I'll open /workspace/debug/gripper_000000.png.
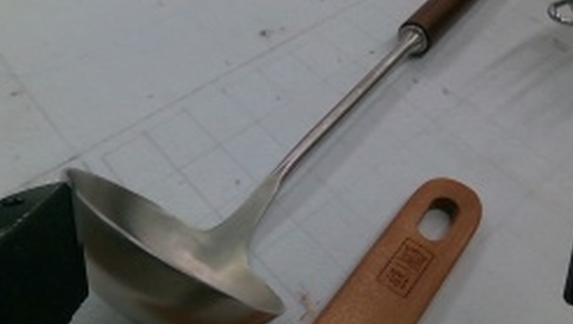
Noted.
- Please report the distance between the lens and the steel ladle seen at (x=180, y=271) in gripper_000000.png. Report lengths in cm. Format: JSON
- {"result_cm": 10.8}
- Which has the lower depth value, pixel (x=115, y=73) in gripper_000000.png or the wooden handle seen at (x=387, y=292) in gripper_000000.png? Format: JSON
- {"result": "wooden handle seen at (x=387, y=292) in gripper_000000.png"}
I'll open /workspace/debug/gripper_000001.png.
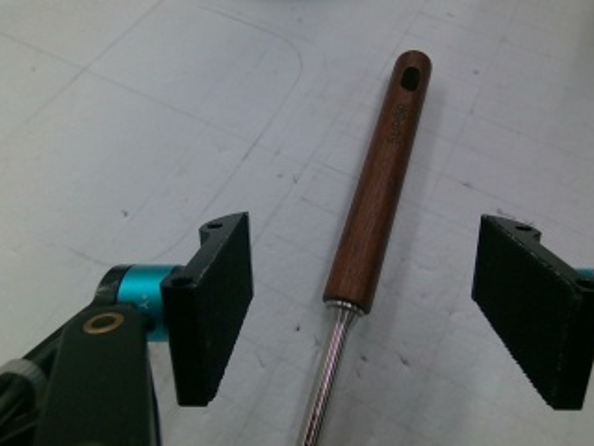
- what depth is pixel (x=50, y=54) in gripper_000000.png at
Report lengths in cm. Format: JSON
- {"result_cm": 23.1}
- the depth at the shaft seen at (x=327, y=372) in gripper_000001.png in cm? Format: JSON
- {"result_cm": 13.6}
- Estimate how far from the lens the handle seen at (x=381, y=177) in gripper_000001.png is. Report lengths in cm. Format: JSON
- {"result_cm": 15.3}
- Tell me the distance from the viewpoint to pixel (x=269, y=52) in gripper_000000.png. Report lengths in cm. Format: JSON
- {"result_cm": 24.0}
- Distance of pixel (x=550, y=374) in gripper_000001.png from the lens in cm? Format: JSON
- {"result_cm": 7.1}
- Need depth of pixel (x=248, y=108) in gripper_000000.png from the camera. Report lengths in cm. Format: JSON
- {"result_cm": 21.7}
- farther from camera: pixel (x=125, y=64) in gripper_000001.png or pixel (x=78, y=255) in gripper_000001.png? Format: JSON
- {"result": "pixel (x=125, y=64) in gripper_000001.png"}
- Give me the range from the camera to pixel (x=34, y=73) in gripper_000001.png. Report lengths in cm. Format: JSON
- {"result_cm": 21.0}
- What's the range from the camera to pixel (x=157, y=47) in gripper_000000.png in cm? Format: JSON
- {"result_cm": 23.7}
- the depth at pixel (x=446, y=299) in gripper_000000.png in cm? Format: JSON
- {"result_cm": 16.8}
